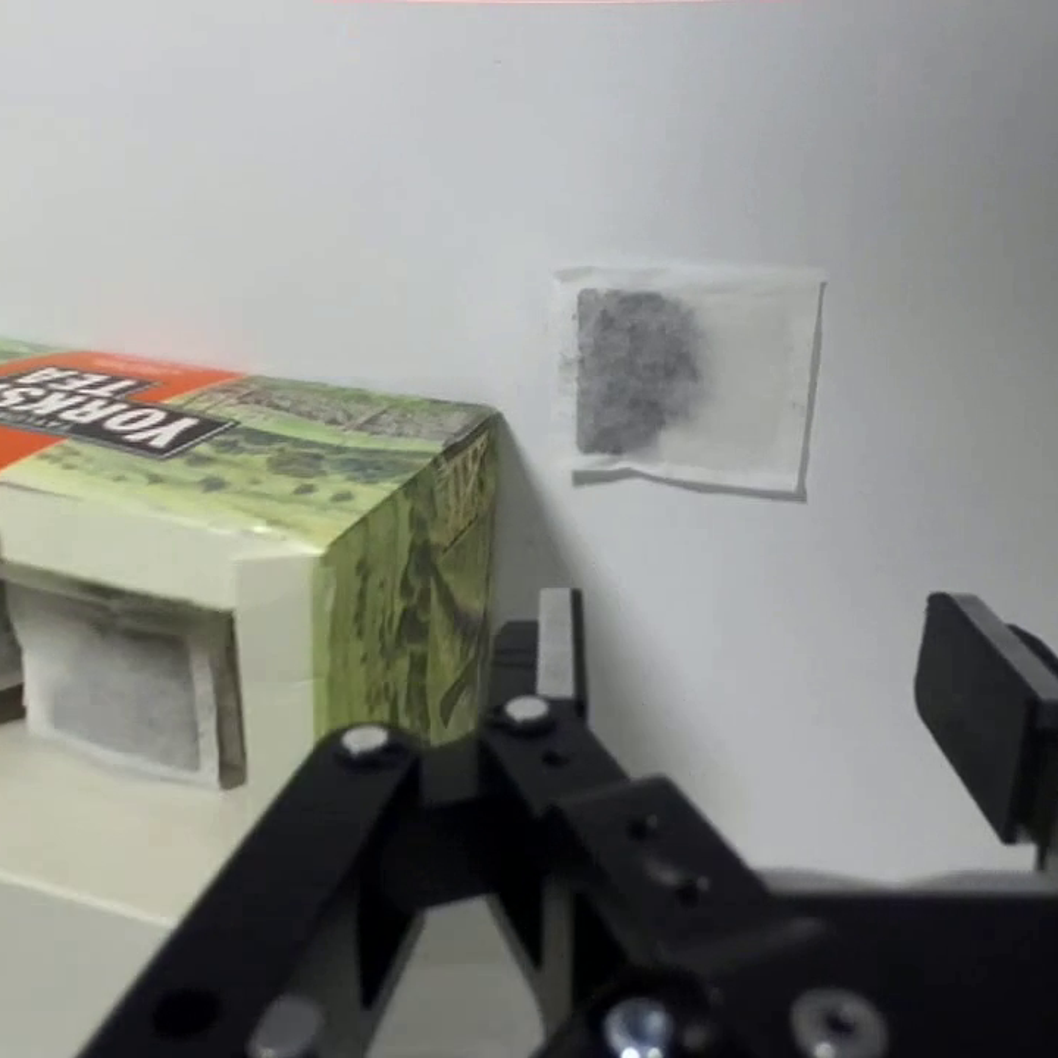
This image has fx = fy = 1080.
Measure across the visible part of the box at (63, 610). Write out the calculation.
Real size ≈ 17.2 cm
Opposite edges: (63, 350), (63, 898)
Size in the image = 898 − 350 = 548 px
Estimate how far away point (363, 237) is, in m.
0.332
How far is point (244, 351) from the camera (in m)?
0.358
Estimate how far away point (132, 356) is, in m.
0.368
